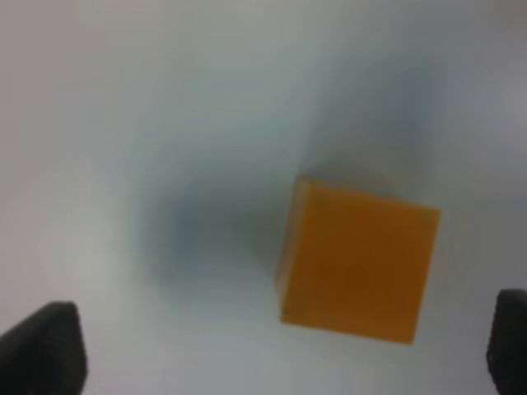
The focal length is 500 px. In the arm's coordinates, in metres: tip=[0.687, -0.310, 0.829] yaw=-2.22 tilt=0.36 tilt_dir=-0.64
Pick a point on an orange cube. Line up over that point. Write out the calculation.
Orange cube: pixel (359, 264)
Spot straight below the gripper: (266, 270)
Gap right in the image ≈ 0.025 m
Gap up in the image ≈ 0.010 m
Image right, in the arm's axes = (cos(yaw), sin(yaw)) = (cos(-2.22), sin(-2.22)) = (-0.605, -0.797)
Image up, in the arm's axes = (-sin(yaw), cos(yaw)) = (0.797, -0.605)
Move = gap right * image right + gap up * image up = 0.025 * (-0.605, -0.797) + 0.010 * (0.797, -0.605) = (-0.007, -0.026) m
New position = tip + move = (0.687, -0.310) + (-0.007, -0.026) = (0.680, -0.336) m
Length of the move = sqrt((-0.007)^2 + (-0.026)^2) = 0.027 m
Lined up to begin with (within 0.02 m)? 0.027 >= 0.02, so no
